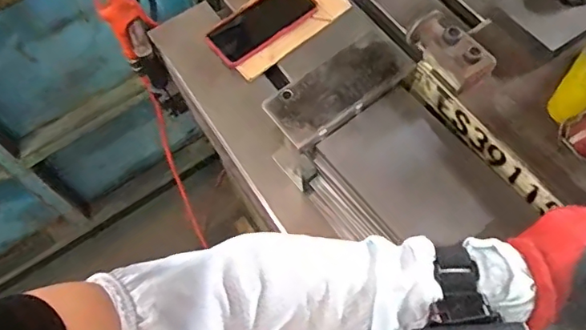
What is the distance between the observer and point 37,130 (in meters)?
1.196

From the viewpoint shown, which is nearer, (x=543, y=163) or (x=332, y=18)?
(x=543, y=163)

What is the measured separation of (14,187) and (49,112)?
255 millimetres

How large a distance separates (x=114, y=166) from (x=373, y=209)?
43.59 inches

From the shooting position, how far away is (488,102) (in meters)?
0.584

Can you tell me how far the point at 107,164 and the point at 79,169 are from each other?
85mm

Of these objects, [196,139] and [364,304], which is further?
[196,139]

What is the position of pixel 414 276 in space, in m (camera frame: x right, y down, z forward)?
(0.077, 0.071, 0.338)

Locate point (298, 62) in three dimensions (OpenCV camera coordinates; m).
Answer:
(0.008, -0.155, 0.786)

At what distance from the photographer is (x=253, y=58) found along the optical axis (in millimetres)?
749

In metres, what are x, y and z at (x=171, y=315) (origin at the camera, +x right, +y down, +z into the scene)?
(-0.067, 0.083, 0.288)

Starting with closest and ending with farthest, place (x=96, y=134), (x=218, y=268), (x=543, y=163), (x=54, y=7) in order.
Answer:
(x=218, y=268), (x=543, y=163), (x=54, y=7), (x=96, y=134)

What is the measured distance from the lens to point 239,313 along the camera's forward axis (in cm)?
32.6

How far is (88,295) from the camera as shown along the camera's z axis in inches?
11.35

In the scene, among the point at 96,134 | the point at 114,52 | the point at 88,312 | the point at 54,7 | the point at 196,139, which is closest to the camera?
the point at 88,312

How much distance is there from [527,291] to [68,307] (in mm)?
275

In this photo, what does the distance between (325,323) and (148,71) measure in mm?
639

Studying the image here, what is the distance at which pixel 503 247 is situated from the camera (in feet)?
1.163

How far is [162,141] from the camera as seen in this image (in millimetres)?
1531

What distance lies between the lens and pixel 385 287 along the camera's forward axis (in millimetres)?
337

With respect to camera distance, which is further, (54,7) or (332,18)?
(54,7)

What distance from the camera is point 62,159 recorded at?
4.355 feet

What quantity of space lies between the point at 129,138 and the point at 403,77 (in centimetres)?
103.6
